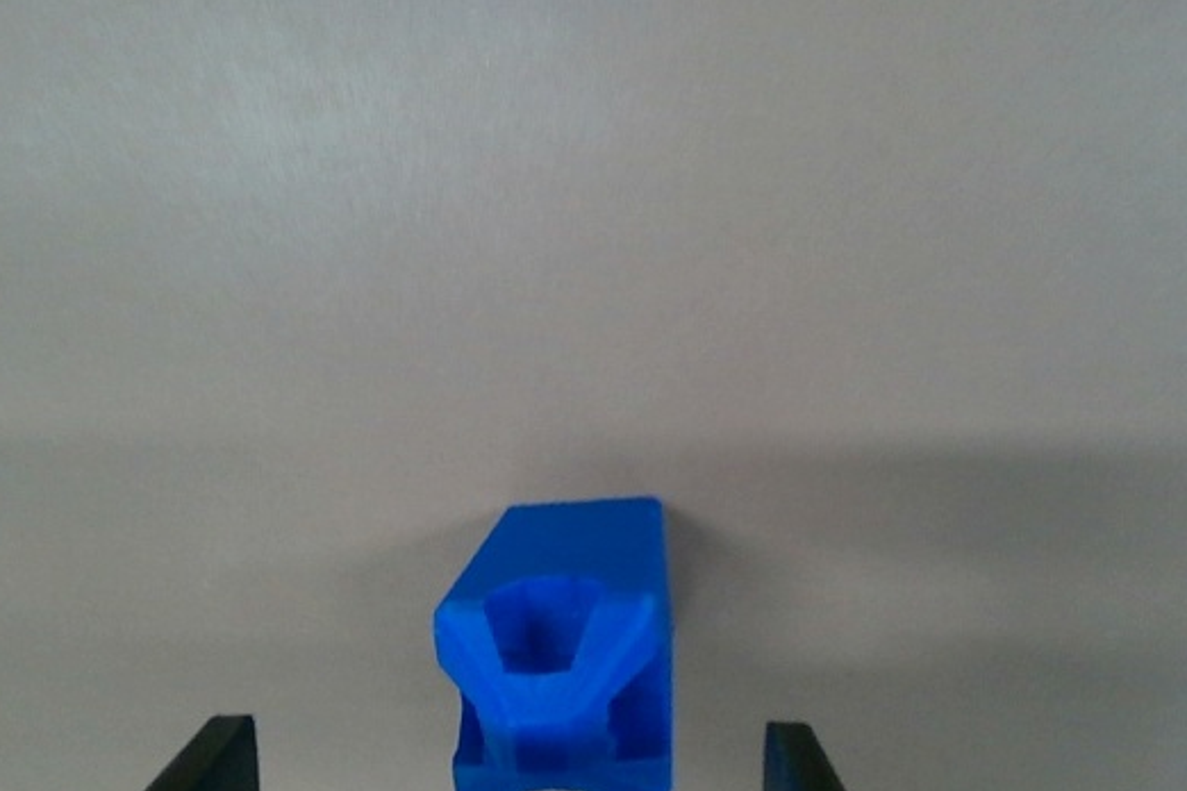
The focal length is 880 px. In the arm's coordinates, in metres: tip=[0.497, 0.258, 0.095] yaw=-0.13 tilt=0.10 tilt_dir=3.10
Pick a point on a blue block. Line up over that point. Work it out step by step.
Blue block: pixel (553, 628)
Spot straight below the gripper: (536, 689)
Offset right in the picture ≈ 0.001 m
Offset up in the picture ≈ 0.007 m
Picture right, in the arm's axes = (cos(yaw), sin(yaw)) = (cos(-0.13), sin(-0.13)) = (0.992, -0.130)
Picture up, in the arm's axes = (-sin(yaw), cos(yaw)) = (0.130, 0.992)
Move = offset right × picture right + offset up × picture up = 0.001 × (0.992, -0.130) + 0.007 × (0.130, 0.992) = (0.002, 0.007) m
Target = tip + move = (0.497, 0.258) + (0.002, 0.007) = (0.499, 0.265) m
Length of the move = √(0.002² + 0.007²) = 0.007 m
Lined up before moving (within 0.02 m)? 0.007 < 0.02, so yes
